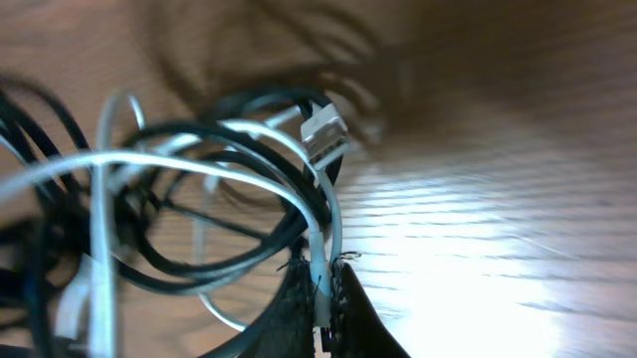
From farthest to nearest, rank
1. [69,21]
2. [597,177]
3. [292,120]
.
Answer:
[69,21]
[292,120]
[597,177]

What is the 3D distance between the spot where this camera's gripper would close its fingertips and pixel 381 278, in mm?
67

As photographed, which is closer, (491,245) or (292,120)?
(491,245)

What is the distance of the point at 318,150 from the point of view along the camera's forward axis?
0.367 feet

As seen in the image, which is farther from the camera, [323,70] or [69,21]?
[69,21]

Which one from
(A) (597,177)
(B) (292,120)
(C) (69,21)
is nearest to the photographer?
(A) (597,177)

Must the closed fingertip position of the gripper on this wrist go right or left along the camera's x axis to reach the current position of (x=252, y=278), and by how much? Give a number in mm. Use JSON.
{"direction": "left", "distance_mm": 36}

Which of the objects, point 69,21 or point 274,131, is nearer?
point 274,131

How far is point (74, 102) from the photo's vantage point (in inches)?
8.09

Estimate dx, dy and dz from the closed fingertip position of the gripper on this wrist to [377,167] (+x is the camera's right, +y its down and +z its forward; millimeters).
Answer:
(27, -39, 43)

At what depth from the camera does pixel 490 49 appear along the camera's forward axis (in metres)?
0.110

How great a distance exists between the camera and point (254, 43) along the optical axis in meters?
0.144

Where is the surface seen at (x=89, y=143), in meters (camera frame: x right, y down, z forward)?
(-0.149, -0.022, 0.211)

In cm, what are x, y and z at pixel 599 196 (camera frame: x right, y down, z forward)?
(9.7, 0.7, 10.9)

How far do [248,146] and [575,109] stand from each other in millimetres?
113

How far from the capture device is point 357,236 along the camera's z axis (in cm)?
15.1

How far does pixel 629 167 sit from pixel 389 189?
3.09 inches

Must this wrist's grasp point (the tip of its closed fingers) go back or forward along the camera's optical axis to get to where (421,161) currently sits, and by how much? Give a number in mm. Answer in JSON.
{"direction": "forward", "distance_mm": 35}

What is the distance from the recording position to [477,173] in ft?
0.402

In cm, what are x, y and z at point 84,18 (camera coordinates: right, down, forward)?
(-13.1, -9.0, 18.1)

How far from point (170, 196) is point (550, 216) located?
0.188m

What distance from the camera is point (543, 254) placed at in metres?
0.121

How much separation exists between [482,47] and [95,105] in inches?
8.40

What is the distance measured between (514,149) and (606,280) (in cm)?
5.8

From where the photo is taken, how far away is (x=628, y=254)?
11.0cm

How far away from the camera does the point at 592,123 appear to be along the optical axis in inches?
4.10
